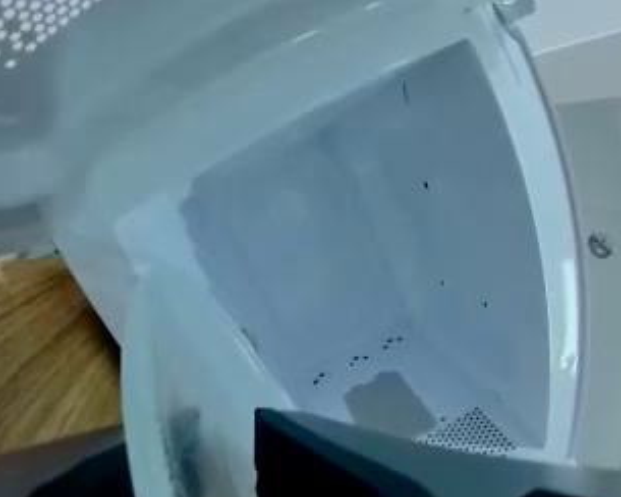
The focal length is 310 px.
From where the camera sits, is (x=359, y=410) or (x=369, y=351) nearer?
(x=359, y=410)

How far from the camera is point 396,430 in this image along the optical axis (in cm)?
27.6

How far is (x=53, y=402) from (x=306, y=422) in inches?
3.65

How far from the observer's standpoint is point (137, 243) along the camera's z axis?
11.5cm

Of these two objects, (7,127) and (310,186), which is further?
(310,186)

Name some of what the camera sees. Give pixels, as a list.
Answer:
- clear glass turntable plate (186, 481)

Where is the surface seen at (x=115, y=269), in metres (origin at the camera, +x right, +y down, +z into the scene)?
(-0.076, 0.008, 0.104)

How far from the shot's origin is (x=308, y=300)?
395mm

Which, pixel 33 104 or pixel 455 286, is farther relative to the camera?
pixel 455 286

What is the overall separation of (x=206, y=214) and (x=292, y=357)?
0.729 feet

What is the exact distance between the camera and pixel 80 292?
0.397 ft

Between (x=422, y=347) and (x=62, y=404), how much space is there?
0.37 metres

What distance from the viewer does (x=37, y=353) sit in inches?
3.22

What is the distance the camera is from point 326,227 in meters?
0.38

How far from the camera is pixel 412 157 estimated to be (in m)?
0.25

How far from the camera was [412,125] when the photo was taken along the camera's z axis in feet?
0.69

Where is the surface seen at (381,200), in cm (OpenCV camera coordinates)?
(7.8, -5.1, 34.2)

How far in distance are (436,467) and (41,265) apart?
6.31 inches
